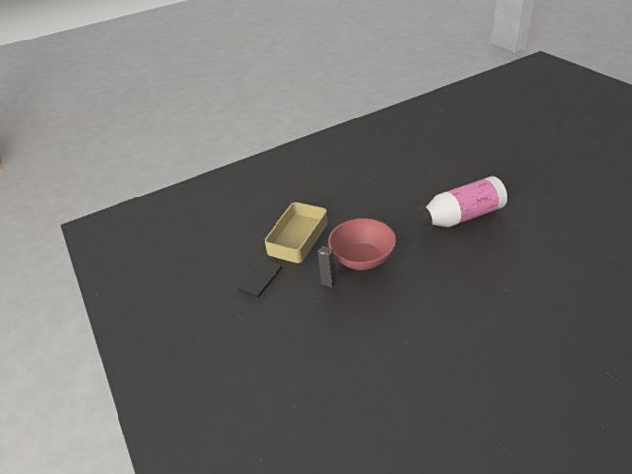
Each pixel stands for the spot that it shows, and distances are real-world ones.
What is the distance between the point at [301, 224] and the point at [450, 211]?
Around 24 cm
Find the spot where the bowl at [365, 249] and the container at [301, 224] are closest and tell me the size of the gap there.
Around 3 cm
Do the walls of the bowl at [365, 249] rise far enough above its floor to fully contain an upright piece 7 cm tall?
No
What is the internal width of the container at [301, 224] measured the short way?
Around 6 cm
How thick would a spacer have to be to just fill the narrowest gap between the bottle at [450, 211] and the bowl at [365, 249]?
Around 5 cm
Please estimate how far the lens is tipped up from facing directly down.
Around 50 degrees
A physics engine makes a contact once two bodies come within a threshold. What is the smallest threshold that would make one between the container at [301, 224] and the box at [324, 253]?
Around 5 cm
